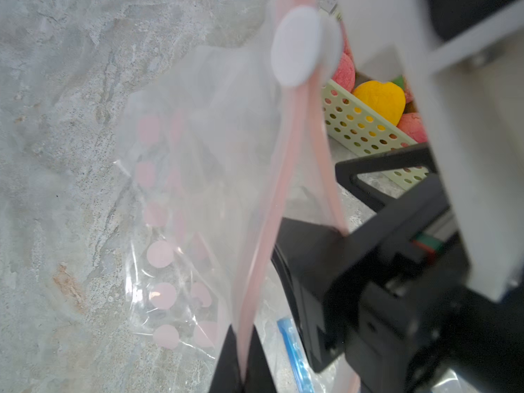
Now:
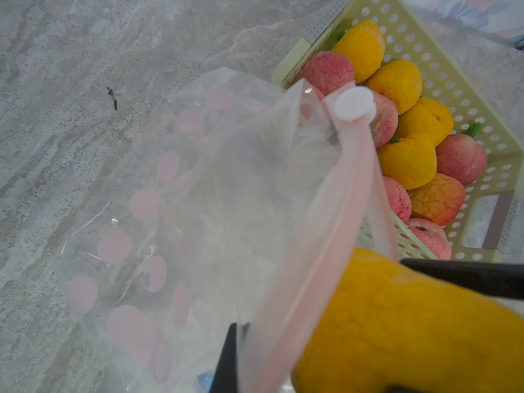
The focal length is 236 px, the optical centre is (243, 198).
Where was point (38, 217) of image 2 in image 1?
[142, 214]
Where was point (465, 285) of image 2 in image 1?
moved
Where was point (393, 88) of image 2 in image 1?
hidden
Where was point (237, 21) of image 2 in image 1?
[257, 20]
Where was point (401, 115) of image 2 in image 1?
hidden
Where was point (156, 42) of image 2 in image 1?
[196, 61]
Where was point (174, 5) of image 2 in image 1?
[204, 25]
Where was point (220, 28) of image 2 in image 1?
[244, 32]
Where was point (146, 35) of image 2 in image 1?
[188, 58]
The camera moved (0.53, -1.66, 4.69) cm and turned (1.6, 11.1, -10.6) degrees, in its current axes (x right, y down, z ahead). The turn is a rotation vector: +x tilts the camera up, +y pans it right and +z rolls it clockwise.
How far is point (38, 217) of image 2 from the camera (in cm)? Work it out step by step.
Same point in image 1: (142, 214)
Lens distortion: small
Corrected for the turn = (142, 214) rotated by (-1.6, -11.1, 10.6) degrees = (80, 197)
Disparity in x = 80 - 38 = 42 px
Pixels from centre = 80 - 243 = -163 px
Depth = (focal length * move right - pixels from centre * move ahead) / disparity = (236 * 0.53 - (-163) * 4.69) / 42 = (125.08 - (-764.47)) / 42 = 889.55 / 42 = 21.2 cm
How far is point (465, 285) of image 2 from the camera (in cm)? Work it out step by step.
Same point in image 1: it moved, so can't triangulate
Depth by eye: about 8.3 cm
